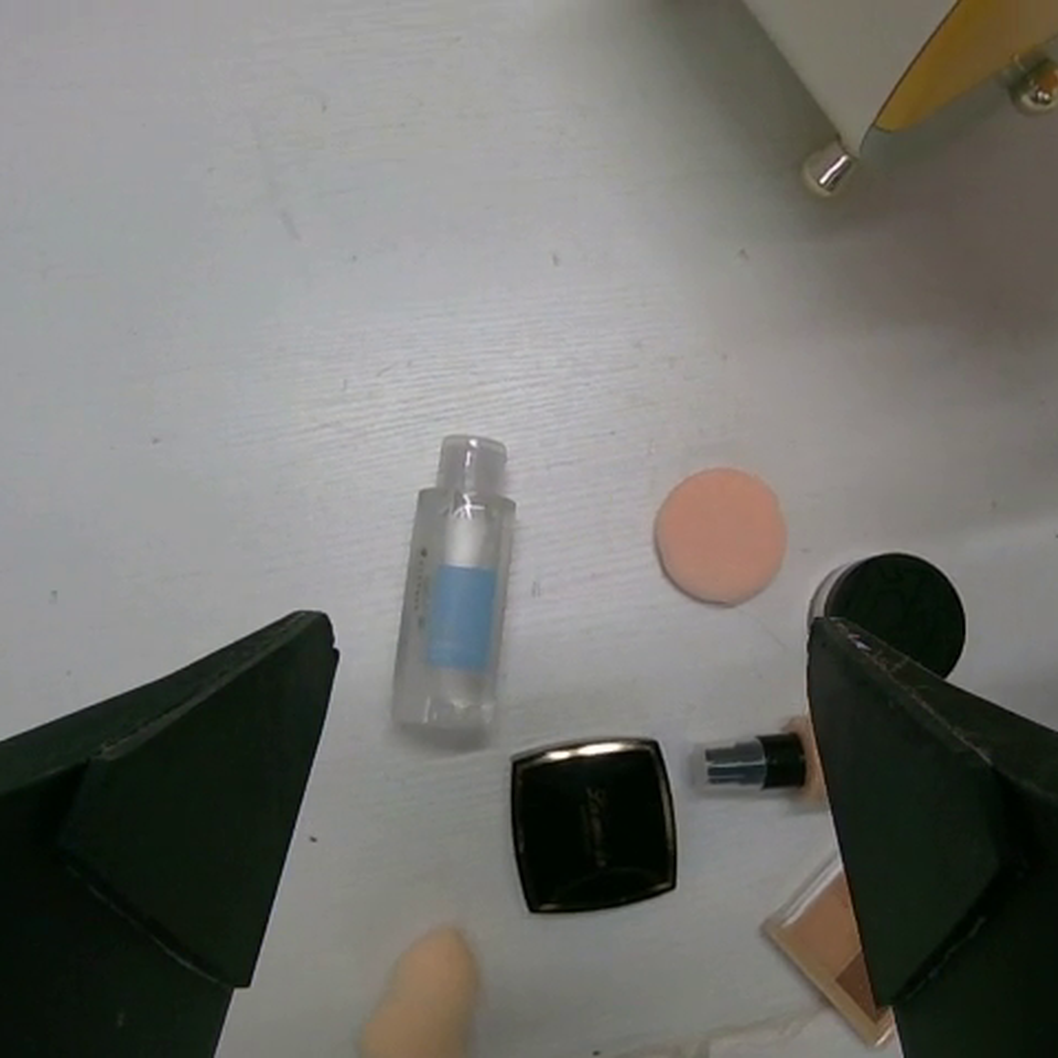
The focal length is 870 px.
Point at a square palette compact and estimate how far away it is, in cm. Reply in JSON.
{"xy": [591, 803], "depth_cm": 35.2}
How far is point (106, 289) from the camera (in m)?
0.369
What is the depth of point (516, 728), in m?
0.370
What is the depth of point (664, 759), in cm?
37.7
